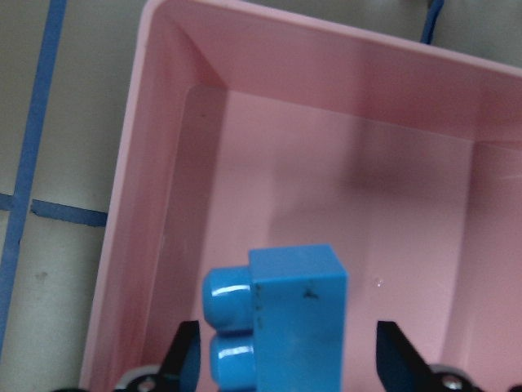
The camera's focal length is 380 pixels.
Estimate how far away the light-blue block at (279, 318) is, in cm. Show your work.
Physical size ≈ 6.1 cm
Edge pixels: (205, 318), (343, 318)
Apparent size = 343 - 205 = 138 px
Depth = focal length × physical size / apparent size = 380 × 6.1 / 138 = 16.8 cm
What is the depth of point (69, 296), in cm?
25.1
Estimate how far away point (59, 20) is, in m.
0.243
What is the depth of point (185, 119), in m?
0.251
